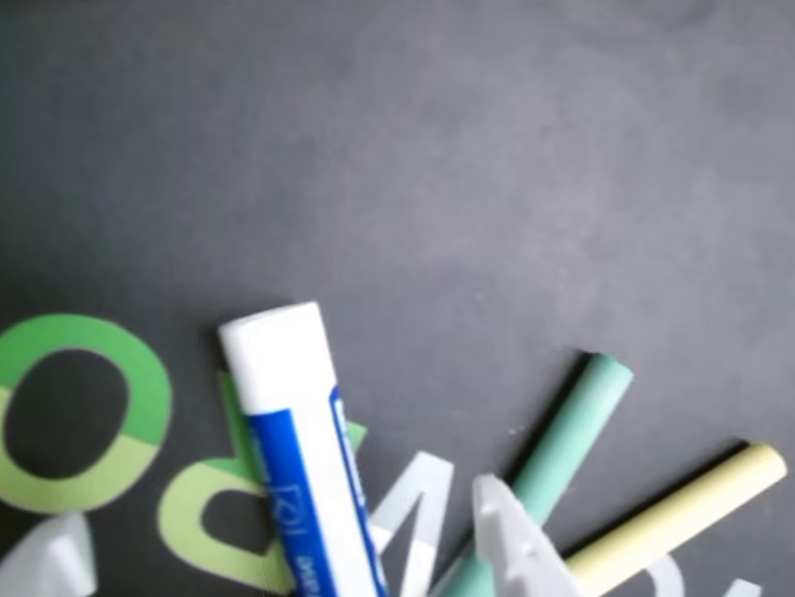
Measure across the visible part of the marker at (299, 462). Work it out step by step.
True span: about 1.6 cm
Opposite edges: (263, 472), (350, 450)
Span in the image = sqrt((350 - 263)^2 + (472 - 450)^2) = 90 px
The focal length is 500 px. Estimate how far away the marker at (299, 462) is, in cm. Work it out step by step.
Depth = focal length * true span / span in the image = 500 * 1.6 / 90 = 8.9 cm
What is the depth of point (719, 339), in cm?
13.1
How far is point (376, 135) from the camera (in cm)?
11.2
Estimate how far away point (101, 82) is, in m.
0.10
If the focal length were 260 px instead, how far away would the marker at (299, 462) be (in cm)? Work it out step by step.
Depth = focal length * true span / span in the image = 260 * 1.6 / 90 = 4.6 cm
